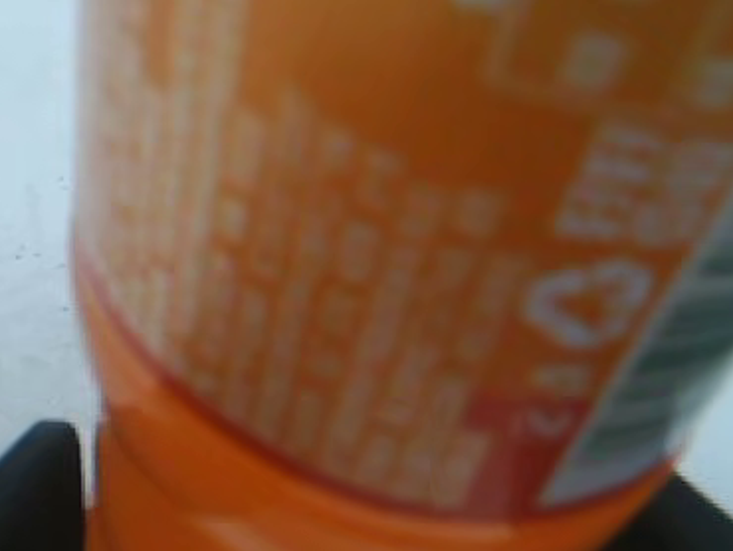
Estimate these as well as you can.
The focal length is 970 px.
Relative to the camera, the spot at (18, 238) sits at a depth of 19 cm.
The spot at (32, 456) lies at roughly 11 cm from the camera.
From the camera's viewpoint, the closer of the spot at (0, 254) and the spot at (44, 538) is the spot at (44, 538).
